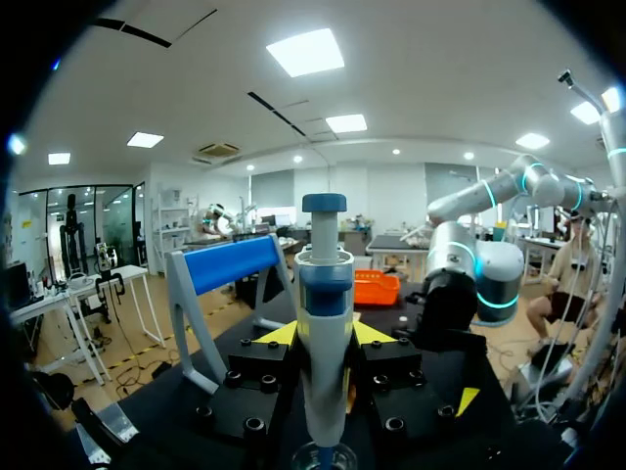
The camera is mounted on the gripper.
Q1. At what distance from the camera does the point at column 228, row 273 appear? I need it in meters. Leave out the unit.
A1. 0.339

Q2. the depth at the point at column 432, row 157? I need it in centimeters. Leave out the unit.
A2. 427.9

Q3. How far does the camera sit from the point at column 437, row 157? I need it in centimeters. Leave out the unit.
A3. 418.8

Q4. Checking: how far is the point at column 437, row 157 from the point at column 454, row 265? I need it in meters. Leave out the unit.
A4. 5.171

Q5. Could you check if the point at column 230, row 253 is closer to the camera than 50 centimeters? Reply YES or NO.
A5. YES

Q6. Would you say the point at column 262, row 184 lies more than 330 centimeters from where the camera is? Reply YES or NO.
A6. YES

